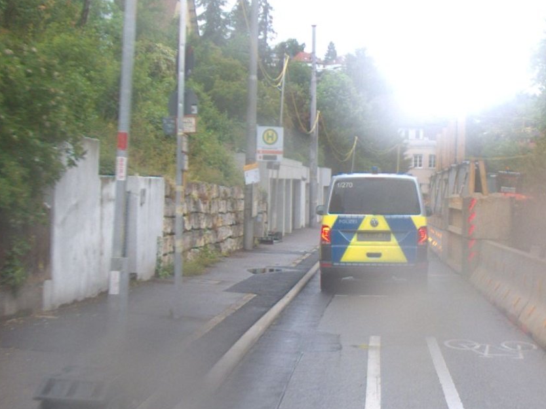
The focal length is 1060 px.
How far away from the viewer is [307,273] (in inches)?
799

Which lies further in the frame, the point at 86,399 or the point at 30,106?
the point at 30,106

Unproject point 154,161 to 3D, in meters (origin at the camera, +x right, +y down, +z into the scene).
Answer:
(-2.38, -0.83, 21.53)

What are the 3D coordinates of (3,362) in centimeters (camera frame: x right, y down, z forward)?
(-218, 122, 878)

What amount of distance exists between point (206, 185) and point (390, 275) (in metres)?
8.68

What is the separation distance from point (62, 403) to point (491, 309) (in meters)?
9.16

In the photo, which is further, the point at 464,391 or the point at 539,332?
the point at 539,332

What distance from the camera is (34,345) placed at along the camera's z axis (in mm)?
9597

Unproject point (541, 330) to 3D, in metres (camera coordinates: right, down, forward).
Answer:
(2.99, 1.35, 11.62)

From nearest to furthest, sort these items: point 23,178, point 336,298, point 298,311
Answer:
point 23,178 < point 298,311 < point 336,298

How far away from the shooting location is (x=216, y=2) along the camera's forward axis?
7564cm

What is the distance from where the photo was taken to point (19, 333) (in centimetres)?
1021

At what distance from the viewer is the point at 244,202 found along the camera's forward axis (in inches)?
1238

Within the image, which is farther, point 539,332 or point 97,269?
point 97,269

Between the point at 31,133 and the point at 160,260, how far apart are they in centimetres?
811

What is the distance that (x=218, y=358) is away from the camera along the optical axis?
9478mm

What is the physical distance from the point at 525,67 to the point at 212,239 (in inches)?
1130

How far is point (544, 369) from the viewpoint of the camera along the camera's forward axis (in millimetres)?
9431

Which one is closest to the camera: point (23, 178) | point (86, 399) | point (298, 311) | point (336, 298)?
point (86, 399)

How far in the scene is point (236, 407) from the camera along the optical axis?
7737mm

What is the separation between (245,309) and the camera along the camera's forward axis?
13587 mm

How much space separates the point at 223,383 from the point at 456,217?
1718cm

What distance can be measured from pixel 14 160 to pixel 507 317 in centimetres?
660
